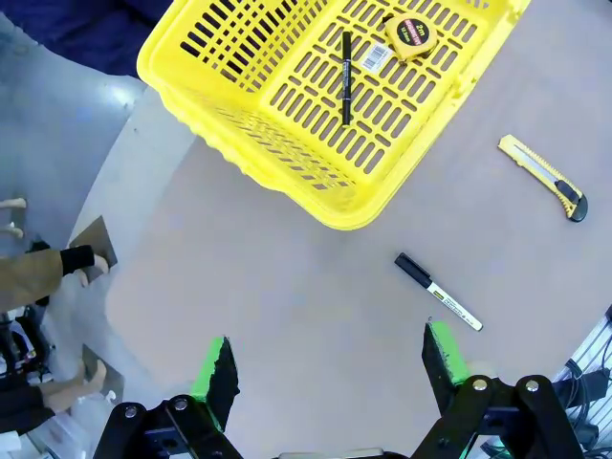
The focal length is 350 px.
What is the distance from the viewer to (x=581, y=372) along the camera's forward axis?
1.396 feet

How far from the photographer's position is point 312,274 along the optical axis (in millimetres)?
432

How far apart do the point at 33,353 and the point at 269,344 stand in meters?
2.419

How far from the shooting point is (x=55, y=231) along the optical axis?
181.7cm

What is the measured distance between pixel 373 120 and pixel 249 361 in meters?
0.364

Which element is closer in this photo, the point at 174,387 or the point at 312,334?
the point at 312,334

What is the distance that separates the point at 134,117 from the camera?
1591mm

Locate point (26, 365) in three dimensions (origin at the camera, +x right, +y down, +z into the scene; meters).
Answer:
(-2.044, 0.977, 1.808)

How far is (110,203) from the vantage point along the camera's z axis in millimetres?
1647

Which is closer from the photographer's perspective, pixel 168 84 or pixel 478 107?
pixel 168 84

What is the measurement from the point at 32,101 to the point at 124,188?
1.407 m

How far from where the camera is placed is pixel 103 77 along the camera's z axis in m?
1.667

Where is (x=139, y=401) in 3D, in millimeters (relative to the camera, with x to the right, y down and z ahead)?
(-958, 975, 1682)

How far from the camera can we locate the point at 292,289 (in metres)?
0.440

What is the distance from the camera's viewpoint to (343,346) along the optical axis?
42.5cm

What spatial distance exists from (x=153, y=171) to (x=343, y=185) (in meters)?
1.459

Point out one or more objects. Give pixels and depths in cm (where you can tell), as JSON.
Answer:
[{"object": "bench", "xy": [288, 288], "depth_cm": 44.2}, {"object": "pen", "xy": [346, 76], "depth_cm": 38.7}, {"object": "tape measure", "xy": [411, 32], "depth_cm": 35.1}, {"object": "utility knife", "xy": [542, 177], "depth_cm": 34.1}, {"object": "basket", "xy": [278, 152]}]

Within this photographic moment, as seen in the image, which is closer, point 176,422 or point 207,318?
point 176,422
